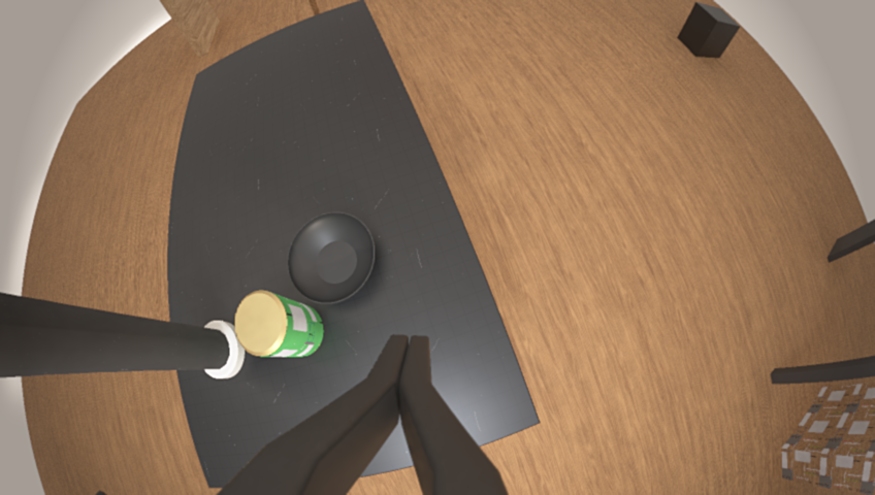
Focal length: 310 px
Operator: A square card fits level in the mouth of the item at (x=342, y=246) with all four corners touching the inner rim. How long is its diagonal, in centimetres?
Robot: 13
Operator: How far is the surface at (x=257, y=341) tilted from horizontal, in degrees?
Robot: 0
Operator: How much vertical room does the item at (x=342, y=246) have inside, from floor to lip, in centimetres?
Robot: 3
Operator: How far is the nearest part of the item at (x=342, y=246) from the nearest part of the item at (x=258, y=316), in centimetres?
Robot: 1
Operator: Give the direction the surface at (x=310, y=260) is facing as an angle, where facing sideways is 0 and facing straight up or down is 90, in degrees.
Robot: 60
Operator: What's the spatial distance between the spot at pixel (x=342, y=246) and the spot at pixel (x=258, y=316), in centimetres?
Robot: 16
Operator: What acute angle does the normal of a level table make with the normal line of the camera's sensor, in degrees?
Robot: 19
